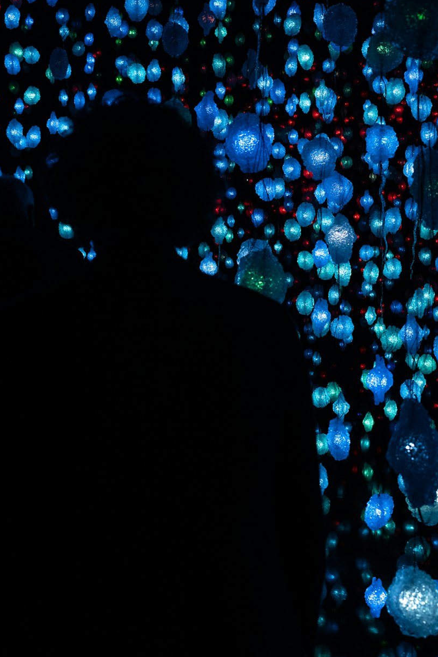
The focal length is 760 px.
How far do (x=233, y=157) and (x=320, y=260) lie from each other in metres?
1.61

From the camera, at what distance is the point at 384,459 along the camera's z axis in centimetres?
539

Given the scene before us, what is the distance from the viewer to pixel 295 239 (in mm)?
4659

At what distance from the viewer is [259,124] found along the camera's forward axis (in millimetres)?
2591

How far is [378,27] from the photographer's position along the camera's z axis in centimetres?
325

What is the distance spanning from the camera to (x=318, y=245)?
13.5 ft

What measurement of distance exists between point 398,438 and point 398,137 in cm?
379

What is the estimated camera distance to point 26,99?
14.8 ft

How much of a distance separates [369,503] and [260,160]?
160 cm

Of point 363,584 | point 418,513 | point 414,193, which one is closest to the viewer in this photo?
point 418,513

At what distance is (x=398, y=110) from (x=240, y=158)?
10.8 feet

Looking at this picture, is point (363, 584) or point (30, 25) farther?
point (30, 25)

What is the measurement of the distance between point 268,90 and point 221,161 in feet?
9.96

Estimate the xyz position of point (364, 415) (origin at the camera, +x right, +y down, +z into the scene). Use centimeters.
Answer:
(107, 64, 561)

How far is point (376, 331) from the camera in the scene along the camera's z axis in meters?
4.56

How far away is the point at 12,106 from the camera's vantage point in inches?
215

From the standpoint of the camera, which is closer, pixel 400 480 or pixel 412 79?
pixel 400 480

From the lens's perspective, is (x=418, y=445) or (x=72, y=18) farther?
(x=72, y=18)

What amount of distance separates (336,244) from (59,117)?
2.63 m

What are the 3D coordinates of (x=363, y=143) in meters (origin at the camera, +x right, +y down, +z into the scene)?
(1.03, -1.33, 5.39)

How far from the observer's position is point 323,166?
3.11m

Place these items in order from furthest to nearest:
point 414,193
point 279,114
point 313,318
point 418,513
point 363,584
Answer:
point 279,114, point 313,318, point 363,584, point 414,193, point 418,513

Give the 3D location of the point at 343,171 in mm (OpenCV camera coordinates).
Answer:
(879, -1108, 5324)
